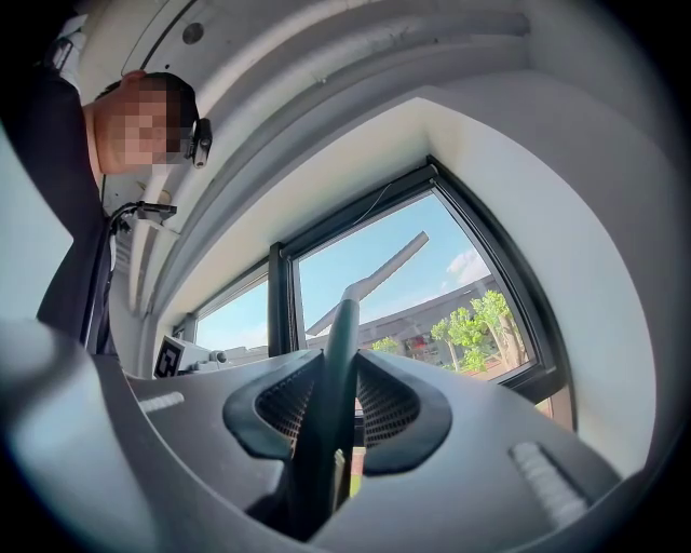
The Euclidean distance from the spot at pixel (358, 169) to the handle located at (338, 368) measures 69 centimeters.
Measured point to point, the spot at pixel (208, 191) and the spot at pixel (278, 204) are 43 centimeters apart.
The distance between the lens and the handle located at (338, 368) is 9 centimeters.
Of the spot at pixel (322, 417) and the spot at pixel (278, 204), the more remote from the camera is the spot at pixel (278, 204).
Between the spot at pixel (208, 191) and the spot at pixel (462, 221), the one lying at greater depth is the spot at pixel (208, 191).
